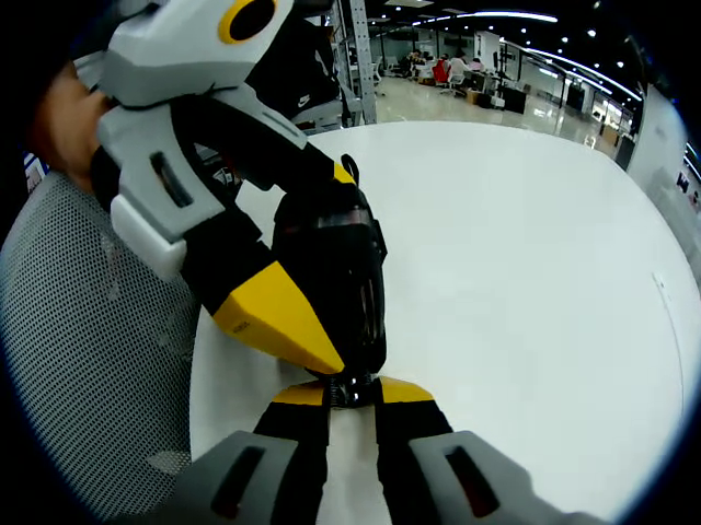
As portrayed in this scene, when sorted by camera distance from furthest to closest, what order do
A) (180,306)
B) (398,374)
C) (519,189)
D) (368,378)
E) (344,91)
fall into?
(344,91)
(519,189)
(180,306)
(398,374)
(368,378)

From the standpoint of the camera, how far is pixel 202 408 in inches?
4.61

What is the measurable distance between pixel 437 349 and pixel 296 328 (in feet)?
0.320

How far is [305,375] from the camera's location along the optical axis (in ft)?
0.433

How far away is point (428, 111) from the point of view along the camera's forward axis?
8.468ft

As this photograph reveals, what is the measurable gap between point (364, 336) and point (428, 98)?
4.355 metres

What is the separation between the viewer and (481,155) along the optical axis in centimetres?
27.6

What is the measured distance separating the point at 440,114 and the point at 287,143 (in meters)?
3.340

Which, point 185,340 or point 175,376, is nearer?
point 175,376

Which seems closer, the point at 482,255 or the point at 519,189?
the point at 482,255

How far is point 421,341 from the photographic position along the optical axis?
13.6 centimetres

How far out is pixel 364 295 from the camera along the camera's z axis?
0.296 ft

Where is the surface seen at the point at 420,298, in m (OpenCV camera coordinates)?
(0.045, 0.019, 0.155)

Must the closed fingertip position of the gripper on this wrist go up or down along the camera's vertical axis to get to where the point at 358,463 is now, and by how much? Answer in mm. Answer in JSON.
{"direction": "down", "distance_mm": 46}

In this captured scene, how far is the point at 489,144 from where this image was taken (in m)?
0.301

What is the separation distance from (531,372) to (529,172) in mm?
290

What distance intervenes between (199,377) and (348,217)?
0.522ft

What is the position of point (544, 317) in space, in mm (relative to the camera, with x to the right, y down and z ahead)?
(143, 36, 128)

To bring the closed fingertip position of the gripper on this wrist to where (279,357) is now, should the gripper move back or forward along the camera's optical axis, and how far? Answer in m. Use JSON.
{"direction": "back", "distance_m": 0.050}

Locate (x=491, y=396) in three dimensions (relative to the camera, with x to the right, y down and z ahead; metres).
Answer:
(0.082, 0.077, 0.107)

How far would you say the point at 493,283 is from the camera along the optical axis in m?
0.153

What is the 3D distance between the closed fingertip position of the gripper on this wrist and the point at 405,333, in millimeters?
39

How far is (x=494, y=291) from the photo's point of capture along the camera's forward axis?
0.149 meters

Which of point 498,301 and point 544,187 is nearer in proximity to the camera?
point 498,301

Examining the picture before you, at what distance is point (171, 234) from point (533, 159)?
0.461m

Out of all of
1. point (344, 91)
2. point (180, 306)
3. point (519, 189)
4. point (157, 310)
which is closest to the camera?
point (157, 310)

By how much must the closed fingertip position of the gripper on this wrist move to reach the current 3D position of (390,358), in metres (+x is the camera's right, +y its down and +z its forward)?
(0.018, -0.008, 0.007)
